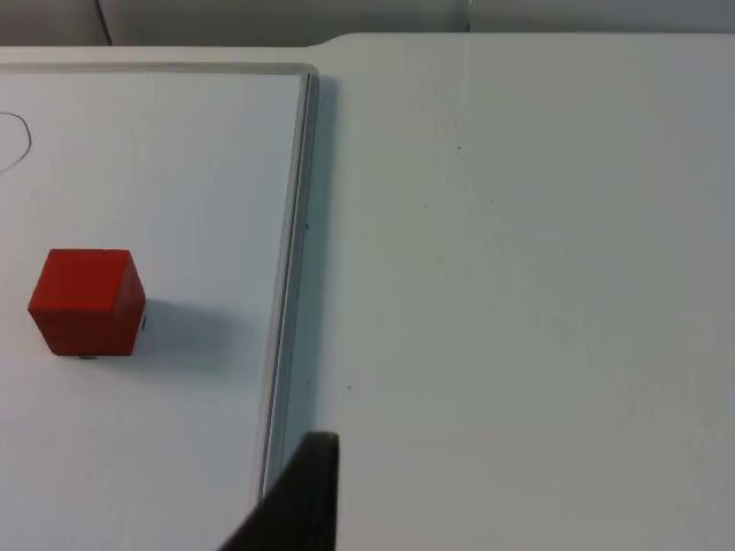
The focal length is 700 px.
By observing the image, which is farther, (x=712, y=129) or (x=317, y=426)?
(x=712, y=129)

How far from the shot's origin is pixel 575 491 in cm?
40.2

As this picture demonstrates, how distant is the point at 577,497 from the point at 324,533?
0.34 meters

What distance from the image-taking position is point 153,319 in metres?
0.48

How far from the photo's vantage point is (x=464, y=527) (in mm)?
389

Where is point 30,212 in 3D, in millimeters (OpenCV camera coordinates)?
(-260, -64, 547)

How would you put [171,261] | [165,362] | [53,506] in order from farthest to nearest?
[171,261], [165,362], [53,506]

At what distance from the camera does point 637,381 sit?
0.45 metres

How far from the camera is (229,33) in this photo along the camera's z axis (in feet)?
2.57

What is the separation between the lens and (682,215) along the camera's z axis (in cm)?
55.1

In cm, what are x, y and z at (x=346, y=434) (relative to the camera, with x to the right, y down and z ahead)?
(-1.2, 8.5, 42.7)

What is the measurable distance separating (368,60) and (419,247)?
0.27 metres

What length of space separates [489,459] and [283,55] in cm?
47.4

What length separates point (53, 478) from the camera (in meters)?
0.40

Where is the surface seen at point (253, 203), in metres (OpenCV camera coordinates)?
(-0.090, -0.073, 0.554)

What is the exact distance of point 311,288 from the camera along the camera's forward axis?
0.51 meters

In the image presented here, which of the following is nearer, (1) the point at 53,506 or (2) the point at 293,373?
(1) the point at 53,506

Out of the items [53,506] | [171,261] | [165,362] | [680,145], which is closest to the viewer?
[53,506]

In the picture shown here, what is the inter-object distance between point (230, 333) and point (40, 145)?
10.86 inches

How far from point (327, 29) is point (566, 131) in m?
0.31

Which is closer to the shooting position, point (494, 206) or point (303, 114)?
point (494, 206)

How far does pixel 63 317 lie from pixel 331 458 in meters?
0.37

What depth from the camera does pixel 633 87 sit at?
66.6cm
